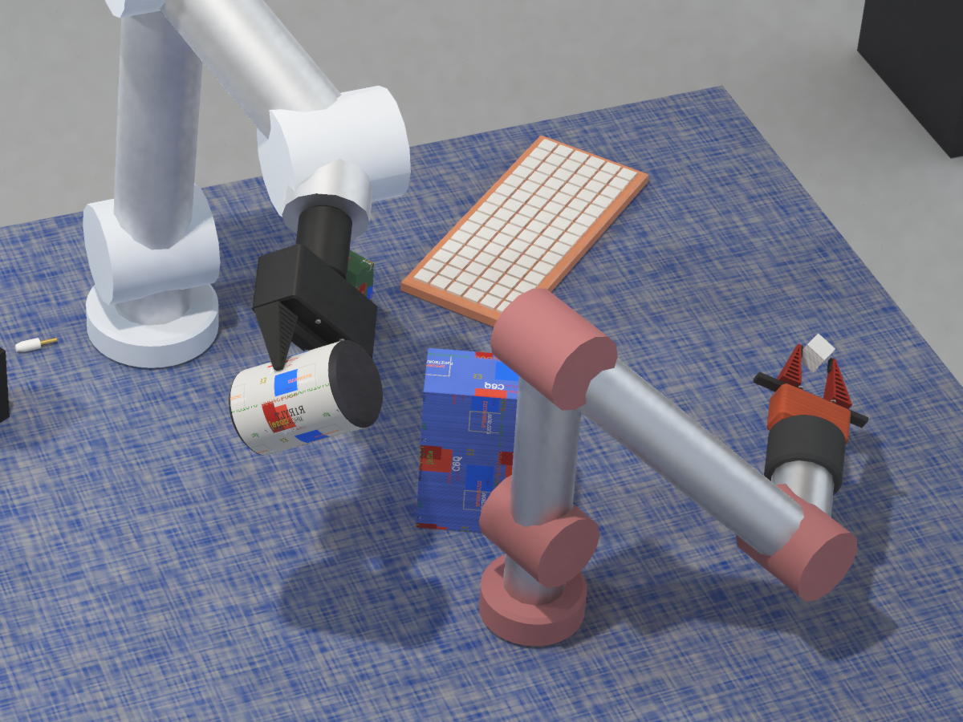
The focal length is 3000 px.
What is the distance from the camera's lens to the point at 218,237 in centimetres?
307.8

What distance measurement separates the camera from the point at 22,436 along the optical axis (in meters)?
2.83

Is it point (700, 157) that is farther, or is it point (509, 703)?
point (700, 157)

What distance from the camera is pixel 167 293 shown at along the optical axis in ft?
9.48

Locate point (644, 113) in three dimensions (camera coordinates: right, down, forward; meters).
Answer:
(0.179, -0.271, 3.287)

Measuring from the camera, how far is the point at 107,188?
469.5cm

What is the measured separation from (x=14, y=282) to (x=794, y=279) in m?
0.79

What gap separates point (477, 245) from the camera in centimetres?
306.4

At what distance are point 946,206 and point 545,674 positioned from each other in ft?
7.60

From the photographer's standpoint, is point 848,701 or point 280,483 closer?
point 848,701

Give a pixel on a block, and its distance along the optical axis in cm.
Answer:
(816, 352), 275.8 cm

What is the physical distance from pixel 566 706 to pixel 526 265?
0.59 m

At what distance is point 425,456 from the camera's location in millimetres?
2705

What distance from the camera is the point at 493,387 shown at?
104.90 inches

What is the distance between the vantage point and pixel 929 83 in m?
4.88

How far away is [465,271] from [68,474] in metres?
0.48

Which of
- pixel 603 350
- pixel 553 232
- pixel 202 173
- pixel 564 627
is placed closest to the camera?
pixel 603 350

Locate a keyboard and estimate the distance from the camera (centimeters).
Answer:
(525, 230), 308.6 centimeters

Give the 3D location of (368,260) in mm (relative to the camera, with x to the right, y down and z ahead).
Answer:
(-110, -98, 2924)
